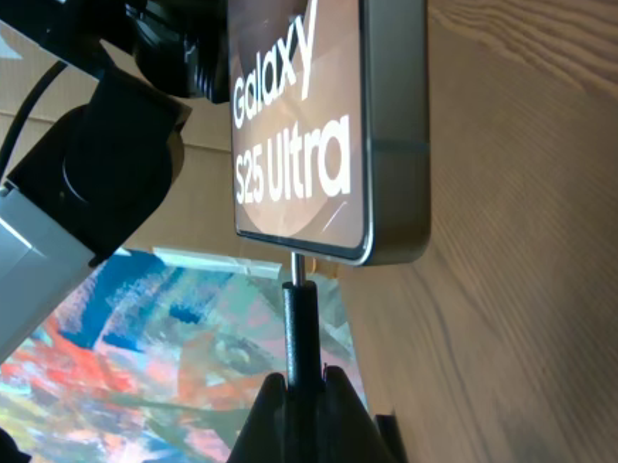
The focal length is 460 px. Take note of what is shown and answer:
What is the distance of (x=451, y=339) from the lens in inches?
16.91

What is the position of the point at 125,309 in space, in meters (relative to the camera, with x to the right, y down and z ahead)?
(-0.365, 0.155, 0.897)

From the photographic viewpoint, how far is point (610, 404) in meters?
0.26

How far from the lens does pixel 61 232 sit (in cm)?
21.7

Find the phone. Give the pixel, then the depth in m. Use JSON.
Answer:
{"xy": [332, 155], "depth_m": 0.065}

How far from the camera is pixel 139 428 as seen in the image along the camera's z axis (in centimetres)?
110.3

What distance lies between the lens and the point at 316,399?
84 mm

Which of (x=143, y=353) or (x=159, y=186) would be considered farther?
(x=143, y=353)

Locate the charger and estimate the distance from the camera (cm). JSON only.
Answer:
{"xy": [299, 324], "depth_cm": 9.1}

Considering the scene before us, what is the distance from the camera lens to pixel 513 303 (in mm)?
351

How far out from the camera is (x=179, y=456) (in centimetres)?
117.4

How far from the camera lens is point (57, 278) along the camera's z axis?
0.23 meters

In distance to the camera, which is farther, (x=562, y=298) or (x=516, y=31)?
(x=516, y=31)

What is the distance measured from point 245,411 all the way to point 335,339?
31.2 centimetres

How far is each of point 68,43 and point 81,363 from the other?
936 millimetres

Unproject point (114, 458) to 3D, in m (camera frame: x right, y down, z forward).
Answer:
(-0.506, 0.588, 1.160)

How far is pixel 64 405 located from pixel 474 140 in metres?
1.06

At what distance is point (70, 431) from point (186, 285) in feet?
1.86
